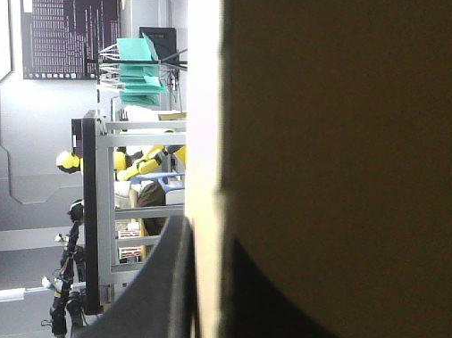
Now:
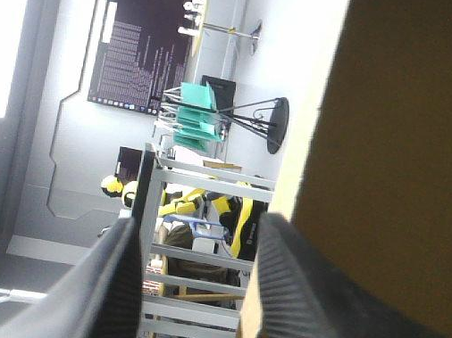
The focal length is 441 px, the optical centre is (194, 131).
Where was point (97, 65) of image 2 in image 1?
[26, 39]
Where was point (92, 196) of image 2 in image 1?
[55, 175]
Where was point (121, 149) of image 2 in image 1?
[73, 121]
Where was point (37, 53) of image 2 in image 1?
out of view
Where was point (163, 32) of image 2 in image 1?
out of view
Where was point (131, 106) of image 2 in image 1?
[73, 75]
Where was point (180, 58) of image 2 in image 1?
[112, 13]
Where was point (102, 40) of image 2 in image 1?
[24, 11]
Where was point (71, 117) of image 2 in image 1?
[12, 99]
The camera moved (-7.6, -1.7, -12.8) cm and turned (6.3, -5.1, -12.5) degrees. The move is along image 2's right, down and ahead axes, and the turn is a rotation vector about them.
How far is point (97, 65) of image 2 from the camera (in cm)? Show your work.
Same point in image 1: (26, 39)
Lens distortion: small
With the camera's turn undone = (26, 39) rotated by (-6.3, 5.1, 12.5) degrees = (90, 62)
Parallax in x = 90 − 97 = -7 px, too small to triangulate
Depth ≈ 628.2 cm
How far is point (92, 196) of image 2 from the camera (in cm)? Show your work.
Same point in image 1: (55, 175)
Lens distortion: small
With the camera's turn undone = (55, 175) rotated by (-6.3, 5.1, 12.5) degrees = (84, 196)
Parallax in x = 84 − 92 = -8 px, too small to triangulate
Depth ≈ 632.6 cm
